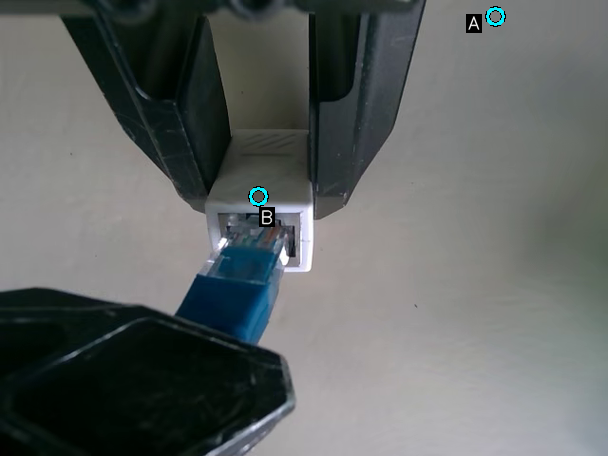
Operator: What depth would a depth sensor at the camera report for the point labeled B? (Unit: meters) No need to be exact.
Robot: Around 0.08 metres.
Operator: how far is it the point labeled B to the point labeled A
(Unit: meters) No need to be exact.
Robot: Around 0.07 metres.
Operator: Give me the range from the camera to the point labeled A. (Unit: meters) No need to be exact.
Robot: Around 0.08 metres.
